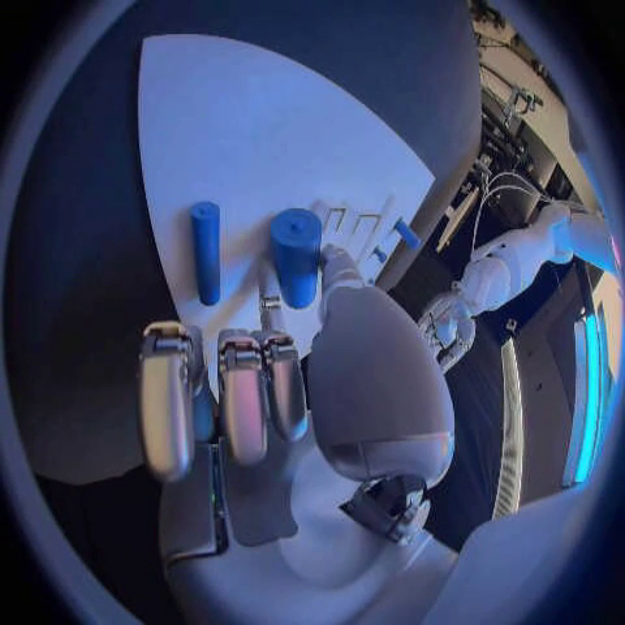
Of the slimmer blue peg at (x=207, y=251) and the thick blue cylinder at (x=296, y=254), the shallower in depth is the slimmer blue peg.
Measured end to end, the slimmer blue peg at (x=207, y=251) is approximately 48 mm.
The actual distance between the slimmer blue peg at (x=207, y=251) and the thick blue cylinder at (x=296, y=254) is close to 50 mm.
